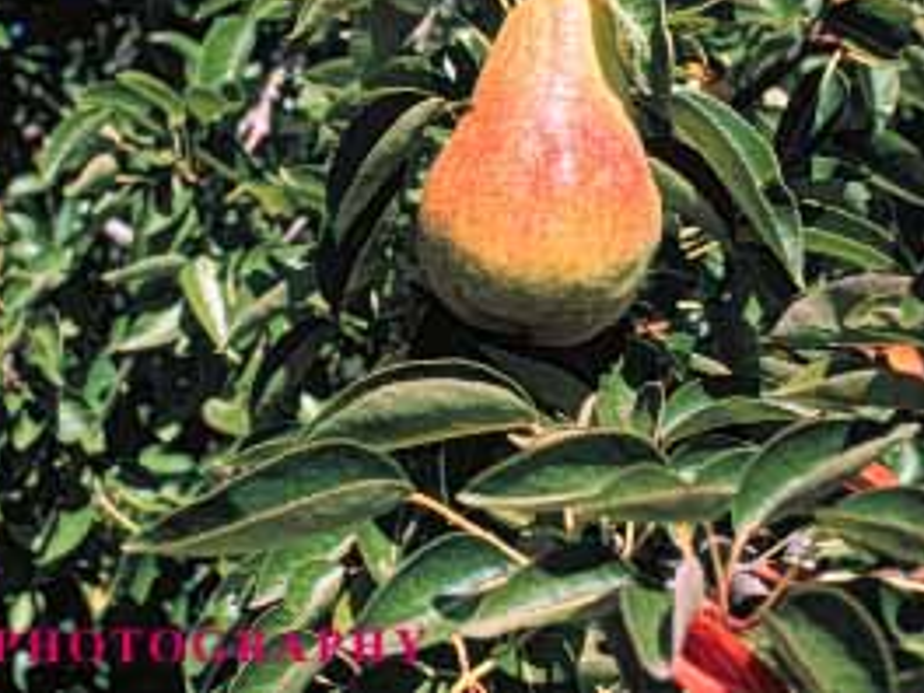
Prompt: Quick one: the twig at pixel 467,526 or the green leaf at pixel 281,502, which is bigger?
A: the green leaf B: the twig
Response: A

